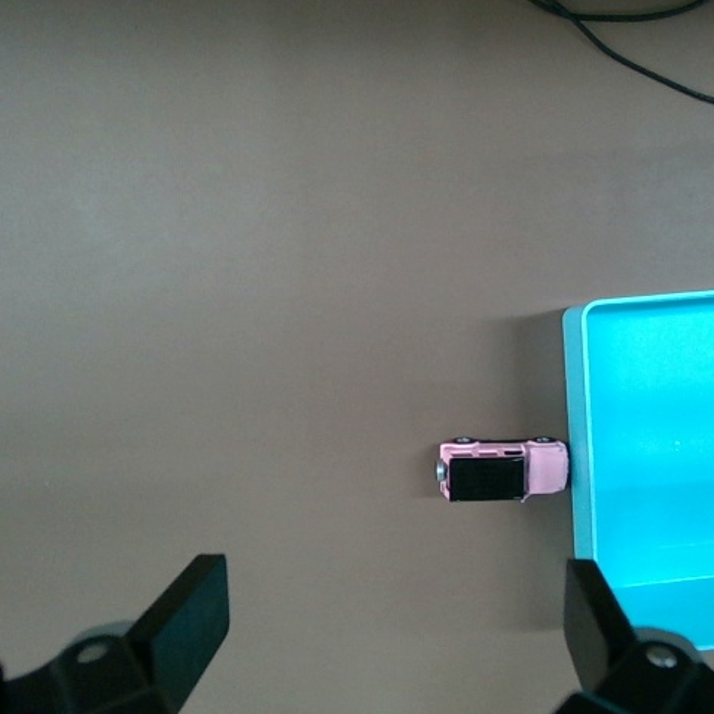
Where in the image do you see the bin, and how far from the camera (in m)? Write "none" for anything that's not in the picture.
577,446, 0.533 metres
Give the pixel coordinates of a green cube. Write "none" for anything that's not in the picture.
none
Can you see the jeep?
yes
